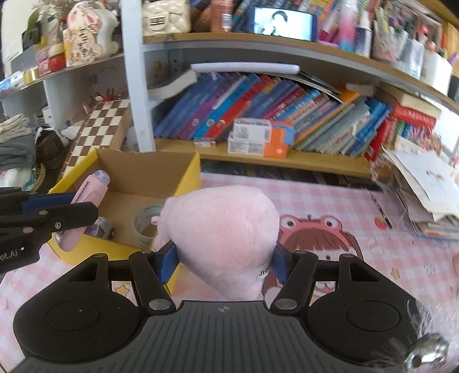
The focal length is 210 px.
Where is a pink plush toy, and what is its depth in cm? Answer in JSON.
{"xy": [224, 227], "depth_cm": 11.4}
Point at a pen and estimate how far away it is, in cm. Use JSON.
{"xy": [380, 211], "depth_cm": 42.0}
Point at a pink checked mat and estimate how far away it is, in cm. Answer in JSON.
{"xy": [330, 195], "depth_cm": 46.6}
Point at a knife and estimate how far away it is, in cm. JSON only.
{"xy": [86, 201], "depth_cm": 14.7}
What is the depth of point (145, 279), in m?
0.070
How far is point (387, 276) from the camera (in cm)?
28.6
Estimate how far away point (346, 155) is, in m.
0.543
